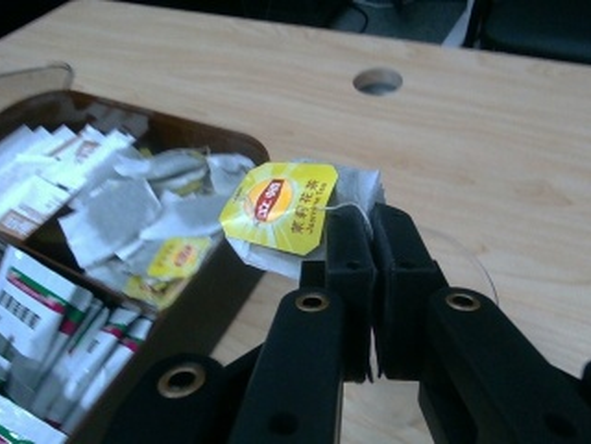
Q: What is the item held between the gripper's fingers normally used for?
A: It is steeped in hot water to make a drink.
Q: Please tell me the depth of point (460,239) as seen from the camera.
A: about 10.5 inches
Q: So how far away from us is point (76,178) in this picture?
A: about 12.6 inches
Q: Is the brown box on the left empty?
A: No, it holds many packets and bags.
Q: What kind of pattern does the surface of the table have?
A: Light wood grain
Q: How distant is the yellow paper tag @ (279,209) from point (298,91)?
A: about 12.0 inches
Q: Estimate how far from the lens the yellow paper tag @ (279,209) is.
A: about 5.2 inches
